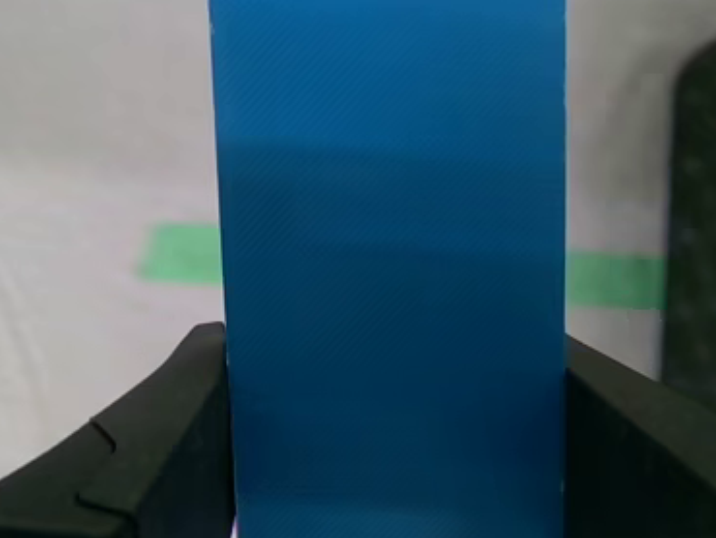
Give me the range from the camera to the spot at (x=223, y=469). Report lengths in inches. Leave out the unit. 3.4
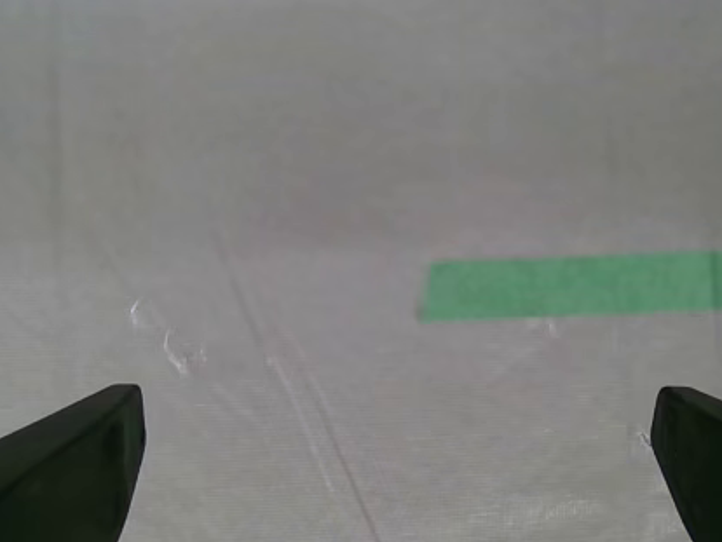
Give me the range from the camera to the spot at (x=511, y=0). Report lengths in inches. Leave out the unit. 9.0
